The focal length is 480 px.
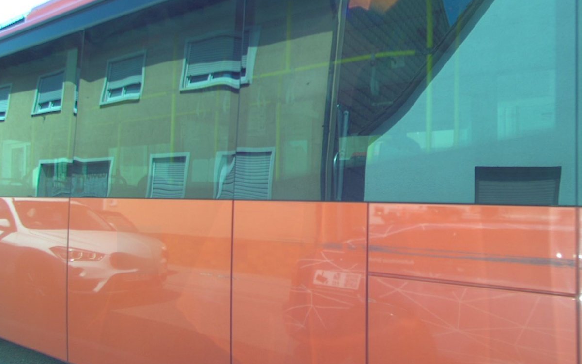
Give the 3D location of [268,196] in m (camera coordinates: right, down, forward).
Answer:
(-0.11, 0.07, 2.37)

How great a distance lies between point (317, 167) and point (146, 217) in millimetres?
1183

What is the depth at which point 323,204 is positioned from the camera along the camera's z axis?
7.33ft

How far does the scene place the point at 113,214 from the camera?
3008mm

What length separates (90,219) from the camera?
316cm

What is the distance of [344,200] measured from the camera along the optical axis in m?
2.10

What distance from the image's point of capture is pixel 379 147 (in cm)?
207

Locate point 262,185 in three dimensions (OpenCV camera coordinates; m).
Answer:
(-0.15, 0.02, 2.39)

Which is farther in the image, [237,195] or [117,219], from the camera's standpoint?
[117,219]

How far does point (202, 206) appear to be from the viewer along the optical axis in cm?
260

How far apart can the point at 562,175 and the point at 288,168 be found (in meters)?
1.12

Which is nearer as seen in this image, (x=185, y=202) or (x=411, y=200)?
(x=411, y=200)

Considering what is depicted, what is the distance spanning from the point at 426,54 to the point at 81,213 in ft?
7.85

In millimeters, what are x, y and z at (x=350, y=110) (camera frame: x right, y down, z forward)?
(258, -304, 2138)

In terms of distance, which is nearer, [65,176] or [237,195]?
[237,195]

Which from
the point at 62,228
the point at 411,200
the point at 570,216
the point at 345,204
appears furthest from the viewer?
the point at 62,228

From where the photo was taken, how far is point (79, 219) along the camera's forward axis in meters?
3.22

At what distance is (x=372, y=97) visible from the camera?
211 centimetres

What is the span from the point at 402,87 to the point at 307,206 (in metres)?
0.65

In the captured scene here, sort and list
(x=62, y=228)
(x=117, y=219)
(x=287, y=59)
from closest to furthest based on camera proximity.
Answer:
(x=287, y=59) → (x=117, y=219) → (x=62, y=228)

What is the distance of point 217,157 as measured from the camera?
8.09 ft

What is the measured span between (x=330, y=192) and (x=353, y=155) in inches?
7.6

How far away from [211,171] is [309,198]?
0.61m
